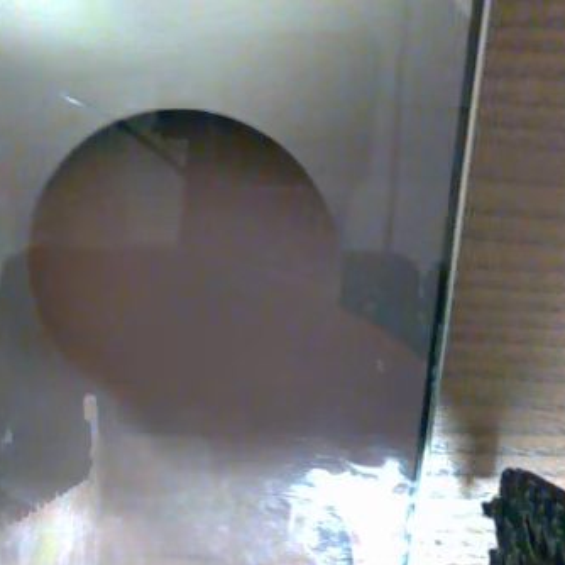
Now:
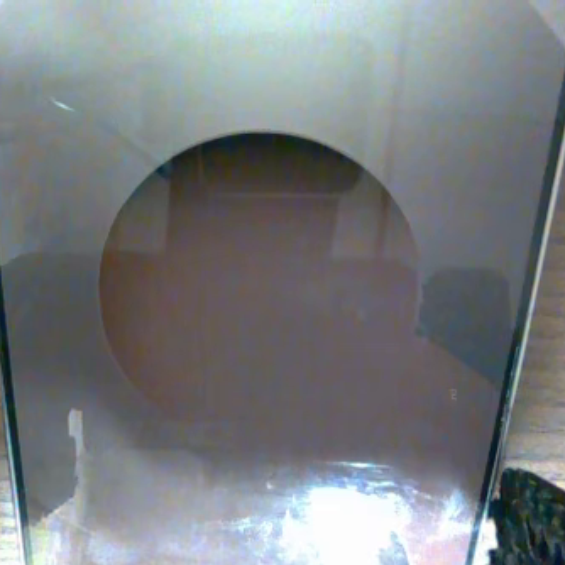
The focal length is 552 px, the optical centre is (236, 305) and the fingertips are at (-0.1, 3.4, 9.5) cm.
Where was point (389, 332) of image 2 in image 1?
[320, 306]
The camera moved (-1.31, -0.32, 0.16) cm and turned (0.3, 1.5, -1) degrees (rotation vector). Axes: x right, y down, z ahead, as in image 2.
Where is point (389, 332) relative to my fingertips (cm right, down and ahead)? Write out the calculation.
Match in image 1: (320, 306)
Lens distortion: small
Corrected for the turn = (320, 306) rotated by (-0.3, -1.5, 1) degrees = (305, 310)
Shift in x = 305 − 389 = -84 px
Pixels from centre = 305 − 236 = 69 px
Depth = (focal length × move right − pixels from centre × move ahead) ÷ shift = (552 × (-1.31) − 69 × 0.16) ÷ (-84) = (-723.12 − 11.04) ÷ (-84) = -734.16 ÷ (-84) = 8.7 cm
Right of the camera = (x − centre x) × depth ÷ focal length = (389 − 236) × 8.7 ÷ 552 = 2.4 cm
Down from the camera = (y − centre y) × depth ÷ focal length = (332 − 305) × 8.7 ÷ 552 = 0.4 cm
Offset = (right, down, depth) − fingertips = (2.4, 0.4, 8.7) − (-0.1, 3.4, 9.5) = (2.5, -3.0, -0.8) cm
Would the fingertips close on that exact spot? no
